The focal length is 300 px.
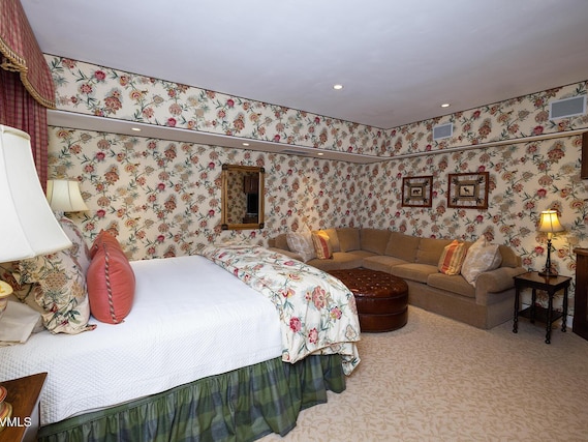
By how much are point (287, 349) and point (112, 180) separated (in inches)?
110

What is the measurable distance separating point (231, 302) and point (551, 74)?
11.5ft

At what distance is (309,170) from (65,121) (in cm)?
325

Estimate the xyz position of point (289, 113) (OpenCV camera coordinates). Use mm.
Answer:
(-59, -1417, 3969)

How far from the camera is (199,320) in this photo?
1.64 metres

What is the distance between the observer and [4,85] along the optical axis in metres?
1.93

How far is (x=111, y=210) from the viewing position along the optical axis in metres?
3.36

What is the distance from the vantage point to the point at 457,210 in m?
4.34

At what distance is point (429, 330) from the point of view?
3.28 m

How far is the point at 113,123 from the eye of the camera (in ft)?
9.61

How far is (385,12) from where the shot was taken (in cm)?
193

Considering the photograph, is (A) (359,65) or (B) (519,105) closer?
(A) (359,65)

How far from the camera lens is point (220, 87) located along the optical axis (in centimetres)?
323

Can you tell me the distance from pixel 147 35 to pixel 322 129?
2591 millimetres

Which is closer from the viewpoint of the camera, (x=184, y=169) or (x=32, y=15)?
(x=32, y=15)

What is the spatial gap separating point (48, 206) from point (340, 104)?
351 centimetres

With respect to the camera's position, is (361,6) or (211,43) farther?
(211,43)

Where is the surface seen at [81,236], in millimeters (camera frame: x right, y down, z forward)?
(-1447, 105, 2010)

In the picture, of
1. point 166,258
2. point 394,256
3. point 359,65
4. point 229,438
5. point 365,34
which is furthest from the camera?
point 394,256

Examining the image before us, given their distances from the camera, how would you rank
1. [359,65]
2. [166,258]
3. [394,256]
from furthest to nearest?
[394,256] > [166,258] > [359,65]

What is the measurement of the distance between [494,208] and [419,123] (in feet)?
5.27

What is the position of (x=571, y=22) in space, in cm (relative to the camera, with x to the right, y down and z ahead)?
(183, -131, 203)

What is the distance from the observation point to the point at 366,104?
12.2 feet
